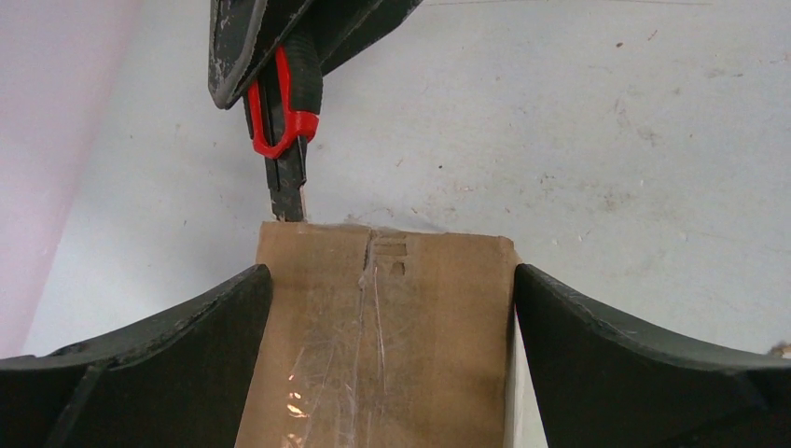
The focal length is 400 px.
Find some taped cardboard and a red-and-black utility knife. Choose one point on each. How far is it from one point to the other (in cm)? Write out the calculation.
Taped cardboard: pixel (380, 373), depth ≈ 13.6 cm
Red-and-black utility knife: pixel (284, 92), depth ≈ 15.6 cm
Gap across the image ≈ 10.9 cm
Depth gap = 15.6 - 13.6 = 2.0 cm
Straight-line distance = √(gap across the image² + depth gap²) = √(10.9² + 2.0²) = 11.1 cm
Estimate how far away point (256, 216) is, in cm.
34.8
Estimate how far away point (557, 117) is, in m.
0.24
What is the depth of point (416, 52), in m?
0.29
